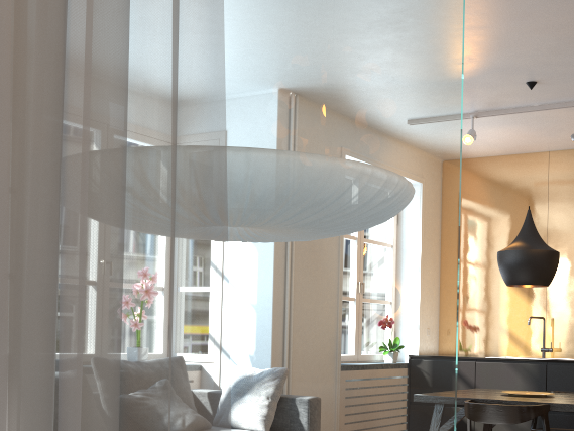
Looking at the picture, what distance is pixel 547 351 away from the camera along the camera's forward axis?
25.7 ft

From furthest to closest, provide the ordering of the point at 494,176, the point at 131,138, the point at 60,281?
the point at 494,176 > the point at 131,138 > the point at 60,281

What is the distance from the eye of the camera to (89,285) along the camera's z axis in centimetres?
94

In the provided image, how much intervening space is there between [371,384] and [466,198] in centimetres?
691

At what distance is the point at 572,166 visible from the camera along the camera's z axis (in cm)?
808

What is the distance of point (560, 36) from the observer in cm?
520

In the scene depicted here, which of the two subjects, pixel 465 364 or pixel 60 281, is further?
pixel 465 364

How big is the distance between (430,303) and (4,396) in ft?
3.79

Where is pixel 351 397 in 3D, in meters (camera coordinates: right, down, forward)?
(0.14, 0.40, 1.92)

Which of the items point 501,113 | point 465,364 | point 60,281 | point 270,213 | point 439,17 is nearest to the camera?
point 60,281

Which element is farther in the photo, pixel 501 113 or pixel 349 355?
pixel 501 113

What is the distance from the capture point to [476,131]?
7.56 meters

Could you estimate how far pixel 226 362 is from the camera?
1.07 metres

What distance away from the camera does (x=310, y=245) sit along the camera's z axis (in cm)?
203

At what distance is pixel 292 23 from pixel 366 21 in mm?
200

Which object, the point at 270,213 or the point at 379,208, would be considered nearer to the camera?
the point at 379,208

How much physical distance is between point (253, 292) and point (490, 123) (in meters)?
5.52

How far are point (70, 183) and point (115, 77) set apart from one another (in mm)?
130

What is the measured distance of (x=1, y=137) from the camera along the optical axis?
0.86 m

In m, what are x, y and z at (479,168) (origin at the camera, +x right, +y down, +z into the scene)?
(1.85, -0.45, 8.58)

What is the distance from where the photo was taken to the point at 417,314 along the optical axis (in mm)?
1855

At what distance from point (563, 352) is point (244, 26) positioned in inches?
254

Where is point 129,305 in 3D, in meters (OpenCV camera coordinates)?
(-0.18, 0.11, 1.05)
